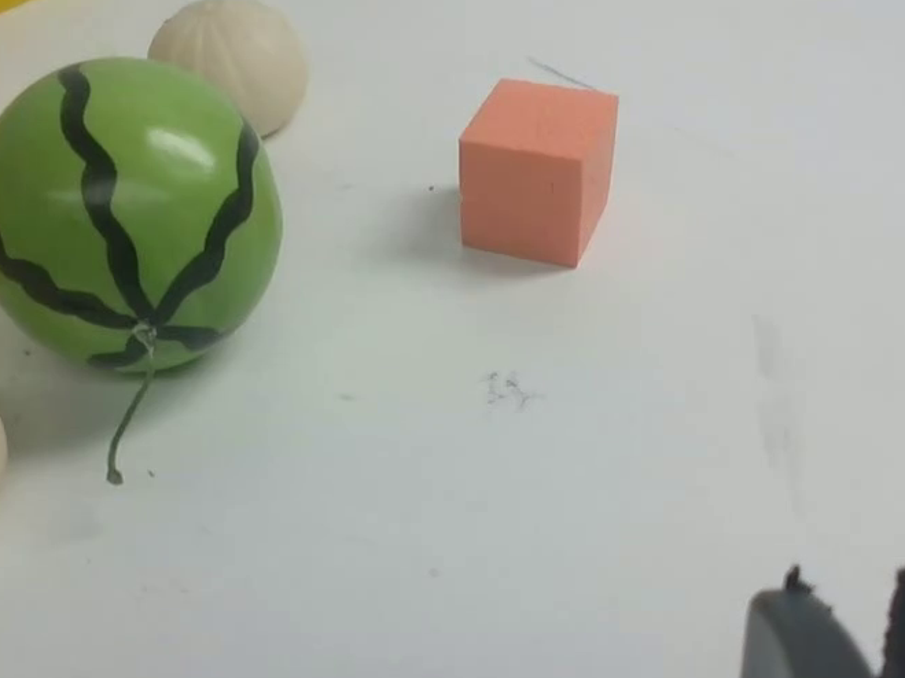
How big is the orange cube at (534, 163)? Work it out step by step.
True span ≈ 4.7 cm
Edge pixels: (522, 256), (546, 84)
Apparent span = sqrt((546 - 522)^2 + (256 - 84)^2) = 174 px
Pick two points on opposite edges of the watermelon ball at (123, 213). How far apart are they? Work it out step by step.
True span ≈ 7.2 cm
Edge pixels: (40, 79), (208, 348)
Apparent span = sqrt((208 - 40)^2 + (348 - 79)^2) = 317 px
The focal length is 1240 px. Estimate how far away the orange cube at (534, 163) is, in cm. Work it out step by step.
Distance = focal length * true span / apparent span = 1240 * 4.7 / 174 = 33.5 cm
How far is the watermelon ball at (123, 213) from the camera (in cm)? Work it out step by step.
Distance = focal length * true span / apparent span = 1240 * 7.2 / 317 = 28.2 cm
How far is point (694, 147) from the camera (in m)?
0.37
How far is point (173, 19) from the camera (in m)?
0.39
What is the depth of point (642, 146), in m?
0.38
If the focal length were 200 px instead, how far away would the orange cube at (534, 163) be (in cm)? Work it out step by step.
Distance = focal length * true span / apparent span = 200 * 4.7 / 174 = 5.4 cm
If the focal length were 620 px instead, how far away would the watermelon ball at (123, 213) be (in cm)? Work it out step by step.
Distance = focal length * true span / apparent span = 620 * 7.2 / 317 = 14.1 cm
